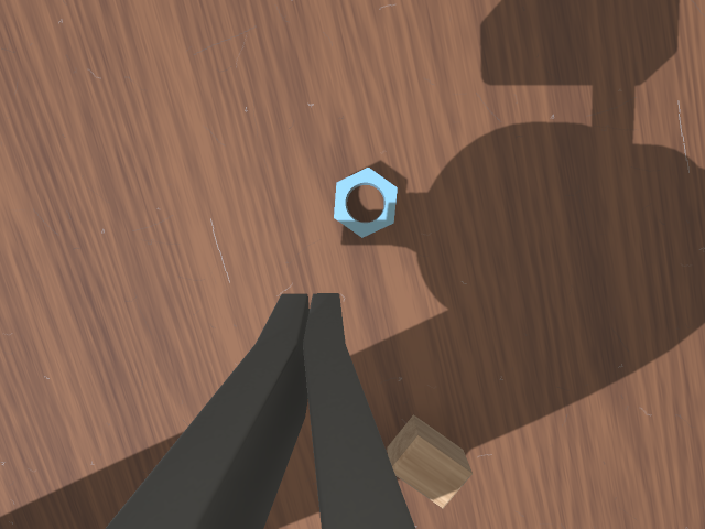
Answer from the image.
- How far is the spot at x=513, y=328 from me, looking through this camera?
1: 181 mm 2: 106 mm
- 1: 181 mm
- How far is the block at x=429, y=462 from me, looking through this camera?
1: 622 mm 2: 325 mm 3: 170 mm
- 3: 170 mm
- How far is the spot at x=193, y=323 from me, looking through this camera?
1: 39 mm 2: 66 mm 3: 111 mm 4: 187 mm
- 4: 187 mm
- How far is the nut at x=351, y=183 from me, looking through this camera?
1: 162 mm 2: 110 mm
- 1: 162 mm
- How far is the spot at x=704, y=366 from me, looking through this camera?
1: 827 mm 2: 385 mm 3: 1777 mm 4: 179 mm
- 4: 179 mm
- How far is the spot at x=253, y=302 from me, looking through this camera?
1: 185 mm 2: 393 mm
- 1: 185 mm
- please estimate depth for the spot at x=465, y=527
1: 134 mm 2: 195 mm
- 2: 195 mm
